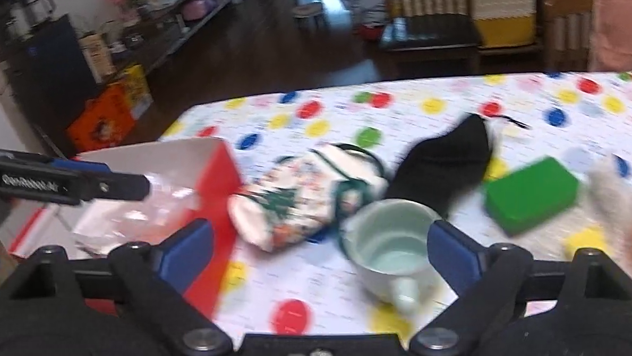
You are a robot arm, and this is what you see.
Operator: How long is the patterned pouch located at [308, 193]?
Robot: 20.8 cm.
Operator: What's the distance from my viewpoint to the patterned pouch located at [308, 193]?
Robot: 51.2 cm.
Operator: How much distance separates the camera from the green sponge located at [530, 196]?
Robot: 38.5 cm.
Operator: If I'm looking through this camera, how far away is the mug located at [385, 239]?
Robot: 39.1 cm.
